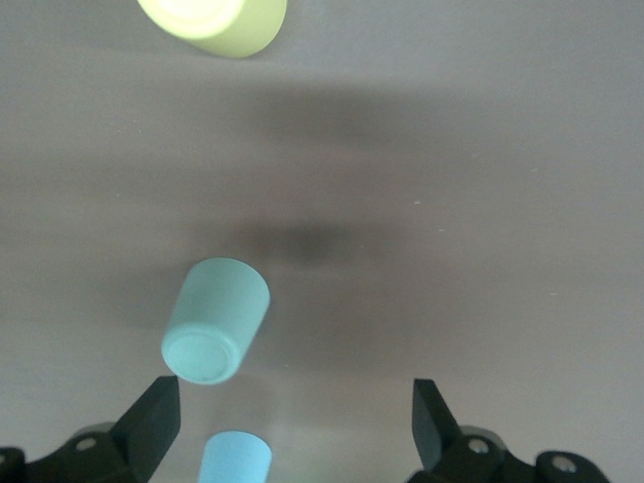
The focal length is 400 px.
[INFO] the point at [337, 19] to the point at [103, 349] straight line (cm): 36.2
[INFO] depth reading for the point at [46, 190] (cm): 31.8
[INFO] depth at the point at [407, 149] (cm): 29.6
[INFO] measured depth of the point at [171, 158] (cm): 30.5
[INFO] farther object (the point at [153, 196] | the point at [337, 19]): point at [153, 196]
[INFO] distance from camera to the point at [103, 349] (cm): 38.9
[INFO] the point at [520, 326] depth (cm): 36.3
